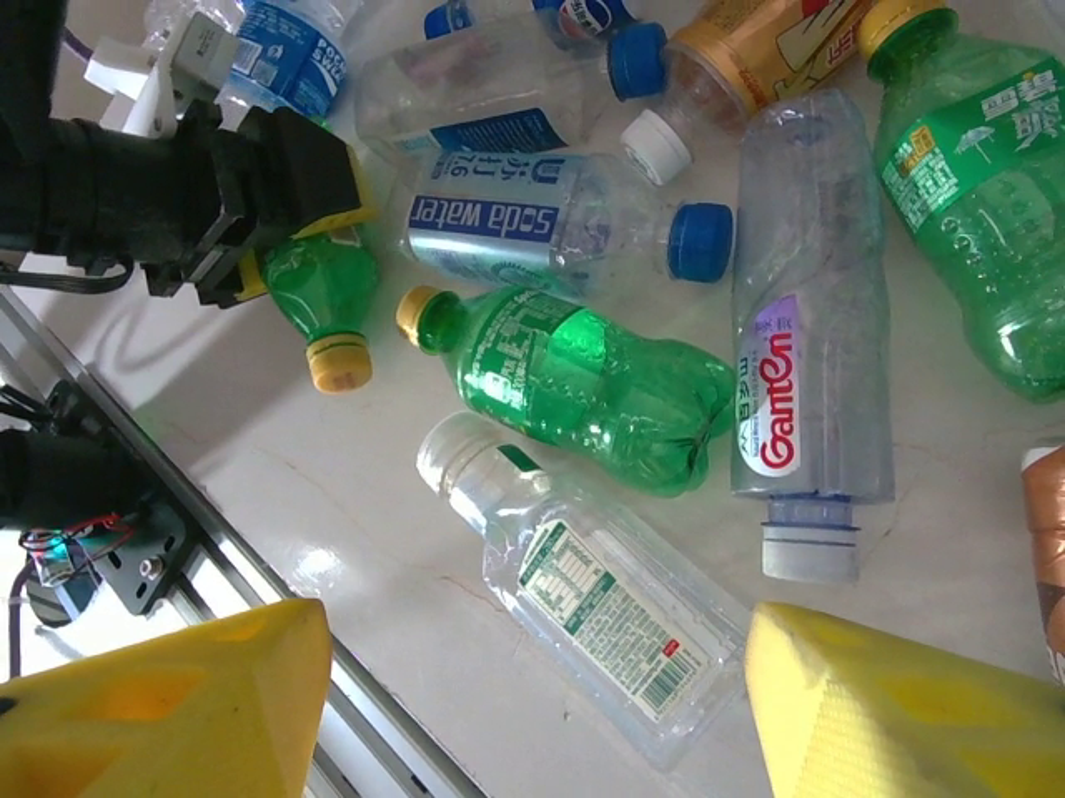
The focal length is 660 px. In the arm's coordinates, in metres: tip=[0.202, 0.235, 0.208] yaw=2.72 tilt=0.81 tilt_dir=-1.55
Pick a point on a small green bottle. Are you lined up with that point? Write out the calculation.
Small green bottle: at (313, 296)
Spot straight below the gripper: (711, 592)
Error right in the picture ≈ -0.187 m
Error up in the picture ≈ 0.139 m
Picture right, in the arm's axes = (cos(yaw), sin(yaw)) = (cos(2.72), sin(2.72)) = (-0.912, 0.409)
Picture up, in the arm's axes = (-sin(yaw), cos(yaw)) = (-0.409, -0.912)
Move = error right × picture right + error up × picture up = -0.187 × (-0.912, 0.409) + 0.139 × (-0.409, -0.912) = (0.114, -0.203) m
Target = tip + move = (0.202, 0.235) + (0.114, -0.203) = (0.316, 0.032) m
Distance to move = √(0.114² + (-0.203)²) = 0.233 m
Lined up (within 0.02 m)? 0.233 ≥ 0.02, so no
